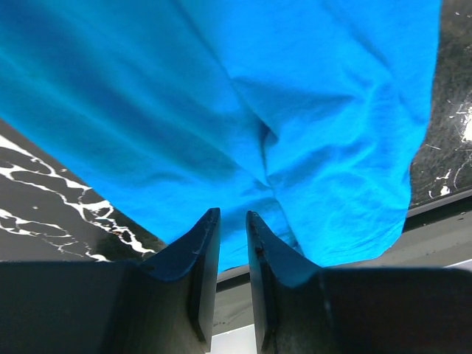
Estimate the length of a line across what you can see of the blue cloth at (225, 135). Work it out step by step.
Physical size ≈ 20.7 cm
Endpoints: (26, 135), (424, 135)
Apparent size = 424 - 26 = 398 px
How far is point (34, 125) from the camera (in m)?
0.130
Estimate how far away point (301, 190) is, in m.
0.166
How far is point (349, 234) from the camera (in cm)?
20.5
